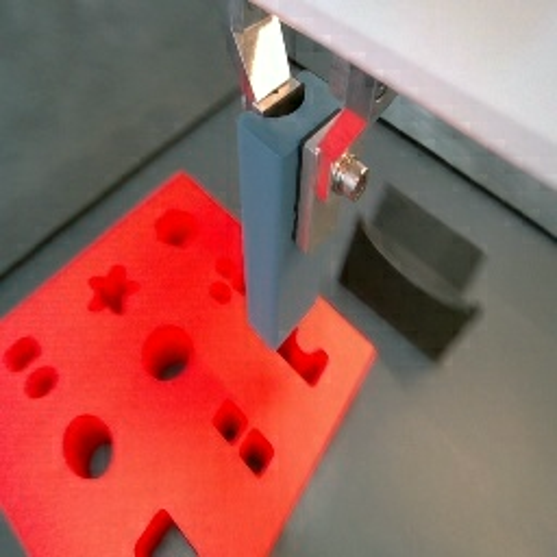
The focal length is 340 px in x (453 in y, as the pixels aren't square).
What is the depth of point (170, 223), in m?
0.328
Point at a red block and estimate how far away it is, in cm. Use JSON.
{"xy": [144, 347], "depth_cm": 26.1}
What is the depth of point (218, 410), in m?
0.243
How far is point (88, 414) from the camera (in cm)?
23.3
